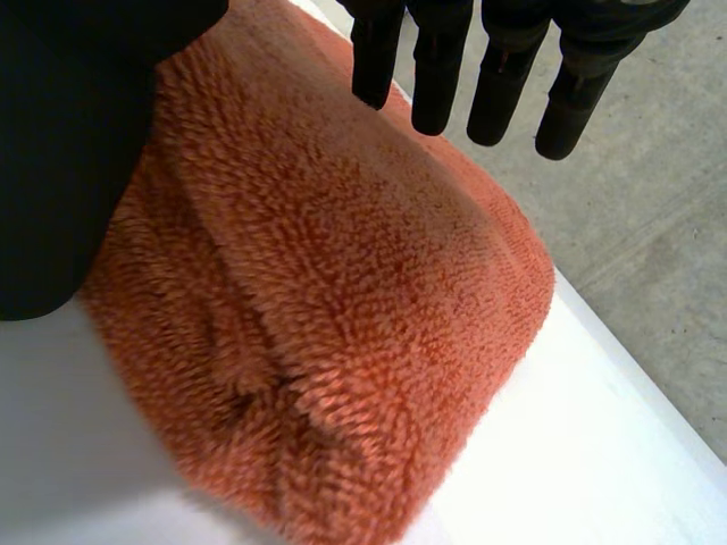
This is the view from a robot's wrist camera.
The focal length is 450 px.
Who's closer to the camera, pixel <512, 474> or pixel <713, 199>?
Pixel <512, 474>.
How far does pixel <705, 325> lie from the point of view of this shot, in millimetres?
521 mm.
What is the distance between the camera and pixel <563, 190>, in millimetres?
632 mm.
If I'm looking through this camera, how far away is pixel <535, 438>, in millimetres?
199 mm.
